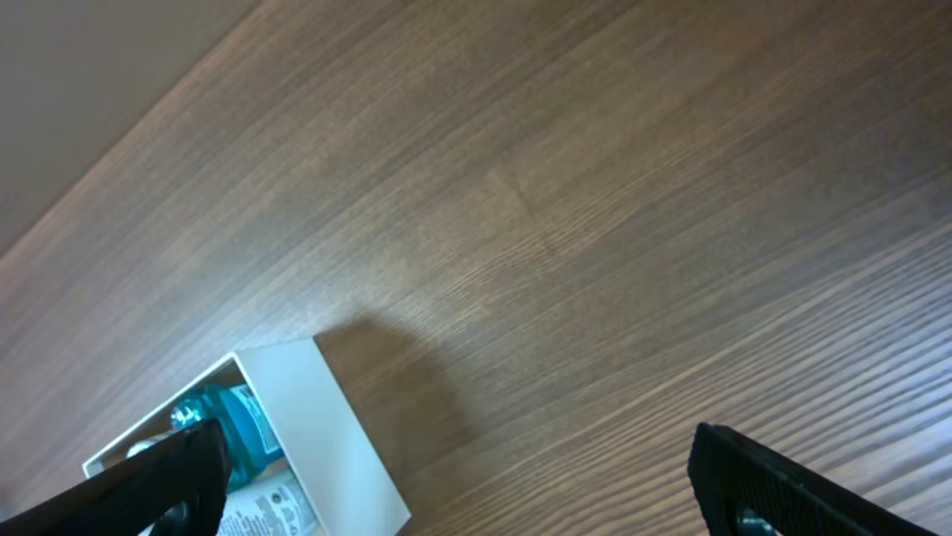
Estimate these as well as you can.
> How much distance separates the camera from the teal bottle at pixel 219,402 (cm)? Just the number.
34.7
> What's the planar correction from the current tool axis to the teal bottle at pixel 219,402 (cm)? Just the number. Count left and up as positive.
(18.4, -16.3)
